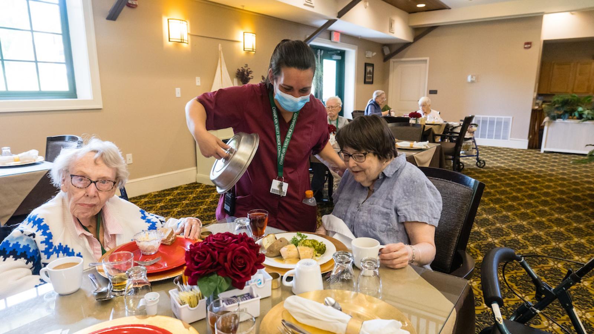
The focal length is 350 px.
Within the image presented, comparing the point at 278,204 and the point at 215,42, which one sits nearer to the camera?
the point at 278,204

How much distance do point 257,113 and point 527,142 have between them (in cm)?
896

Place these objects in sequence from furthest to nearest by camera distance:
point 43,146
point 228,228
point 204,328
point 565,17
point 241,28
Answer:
point 565,17, point 241,28, point 43,146, point 228,228, point 204,328

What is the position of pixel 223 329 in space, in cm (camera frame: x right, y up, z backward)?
(-14, -32, -69)

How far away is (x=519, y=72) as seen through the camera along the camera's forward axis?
27.5 feet

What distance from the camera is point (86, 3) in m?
3.74

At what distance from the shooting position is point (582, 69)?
869cm

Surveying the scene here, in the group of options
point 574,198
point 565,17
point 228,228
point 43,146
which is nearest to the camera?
point 228,228

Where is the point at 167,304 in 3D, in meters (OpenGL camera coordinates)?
(-0.34, -0.36, -0.93)

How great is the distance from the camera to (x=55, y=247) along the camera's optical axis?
47.2 inches

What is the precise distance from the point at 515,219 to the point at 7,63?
5.50 meters

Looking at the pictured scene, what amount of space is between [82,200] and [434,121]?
613 centimetres

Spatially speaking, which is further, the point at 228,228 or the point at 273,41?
the point at 273,41

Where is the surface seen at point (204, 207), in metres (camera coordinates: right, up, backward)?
(-1.07, -0.47, -4.07)

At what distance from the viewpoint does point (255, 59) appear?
19.3ft

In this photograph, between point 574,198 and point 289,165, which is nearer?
point 289,165

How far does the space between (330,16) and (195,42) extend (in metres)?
2.49

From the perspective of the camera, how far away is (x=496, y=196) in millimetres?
4672

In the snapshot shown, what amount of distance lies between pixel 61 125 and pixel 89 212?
121 inches

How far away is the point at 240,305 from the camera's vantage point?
818 mm

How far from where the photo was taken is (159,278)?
102 centimetres

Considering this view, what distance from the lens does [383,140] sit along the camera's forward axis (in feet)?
4.76

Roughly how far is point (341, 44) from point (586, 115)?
523 cm
